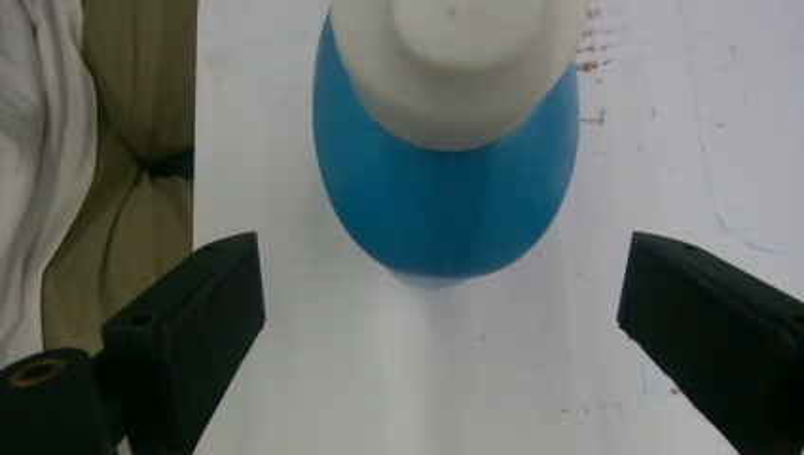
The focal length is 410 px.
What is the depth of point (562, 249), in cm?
23.4
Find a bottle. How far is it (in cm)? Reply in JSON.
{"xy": [444, 86], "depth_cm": 4.5}
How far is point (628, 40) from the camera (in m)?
0.249
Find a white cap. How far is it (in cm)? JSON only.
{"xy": [456, 61], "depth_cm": 4.1}
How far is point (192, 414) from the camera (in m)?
0.068
